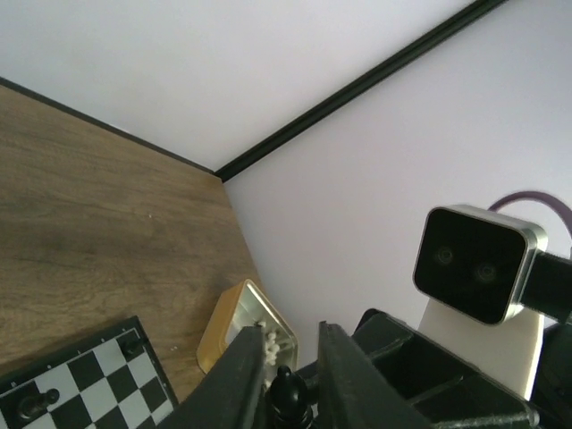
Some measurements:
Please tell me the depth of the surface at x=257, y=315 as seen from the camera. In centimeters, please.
69.9 cm
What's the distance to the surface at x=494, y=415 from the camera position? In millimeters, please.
111 mm
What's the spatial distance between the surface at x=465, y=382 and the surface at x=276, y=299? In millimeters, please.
758 mm
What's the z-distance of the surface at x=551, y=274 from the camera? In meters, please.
0.130 m
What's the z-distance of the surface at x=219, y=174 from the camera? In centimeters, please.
96.9 cm
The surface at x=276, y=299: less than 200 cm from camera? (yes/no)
yes
